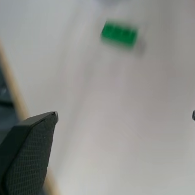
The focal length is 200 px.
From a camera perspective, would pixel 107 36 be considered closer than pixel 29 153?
No

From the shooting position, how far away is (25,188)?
0.068 meters

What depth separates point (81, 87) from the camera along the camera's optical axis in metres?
0.192

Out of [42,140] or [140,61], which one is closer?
[42,140]

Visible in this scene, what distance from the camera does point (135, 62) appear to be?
7.47 inches

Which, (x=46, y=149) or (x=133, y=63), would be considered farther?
(x=133, y=63)

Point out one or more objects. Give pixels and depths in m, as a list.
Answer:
- small green block (119, 33): 0.192 m

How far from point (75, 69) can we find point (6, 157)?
14.3cm

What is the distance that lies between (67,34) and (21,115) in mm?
94

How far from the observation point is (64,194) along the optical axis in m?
0.163

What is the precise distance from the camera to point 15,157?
0.064 metres

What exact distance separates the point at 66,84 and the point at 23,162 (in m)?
0.132

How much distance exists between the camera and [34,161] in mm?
76

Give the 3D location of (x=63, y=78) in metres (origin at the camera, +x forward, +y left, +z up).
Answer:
(0.198, 0.032, 0.019)

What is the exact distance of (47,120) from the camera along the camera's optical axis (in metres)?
0.091

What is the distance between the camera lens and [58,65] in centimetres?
20.4

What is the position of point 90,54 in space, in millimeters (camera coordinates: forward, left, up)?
(202, 6, 43)

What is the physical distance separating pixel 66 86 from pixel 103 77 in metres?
0.036
